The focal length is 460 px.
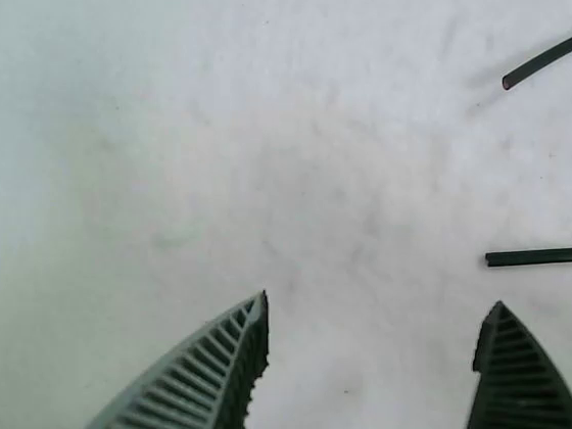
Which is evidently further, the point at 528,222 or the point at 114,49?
the point at 114,49

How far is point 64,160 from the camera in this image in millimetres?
169

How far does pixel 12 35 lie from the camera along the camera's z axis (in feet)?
0.579

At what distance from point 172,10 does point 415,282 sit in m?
0.129

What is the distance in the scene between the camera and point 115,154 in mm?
167

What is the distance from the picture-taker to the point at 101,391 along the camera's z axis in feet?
0.514

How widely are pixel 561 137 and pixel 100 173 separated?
15.7cm

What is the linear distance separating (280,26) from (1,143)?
0.111 meters

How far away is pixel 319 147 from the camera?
6.31 inches

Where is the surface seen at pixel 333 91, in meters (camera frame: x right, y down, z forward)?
(0.016, -0.043, 0.162)

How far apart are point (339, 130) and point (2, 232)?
0.126 meters

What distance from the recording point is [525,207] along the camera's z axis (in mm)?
152

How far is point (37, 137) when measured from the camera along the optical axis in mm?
171

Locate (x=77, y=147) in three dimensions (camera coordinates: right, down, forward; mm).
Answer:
(-76, -24, 169)

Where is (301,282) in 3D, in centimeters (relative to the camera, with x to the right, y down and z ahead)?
(0.5, 2.3, 15.6)

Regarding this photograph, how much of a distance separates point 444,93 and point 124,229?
0.394 ft

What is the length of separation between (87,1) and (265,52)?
0.071 metres

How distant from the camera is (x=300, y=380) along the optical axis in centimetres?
15.2

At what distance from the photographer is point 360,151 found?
0.159 metres
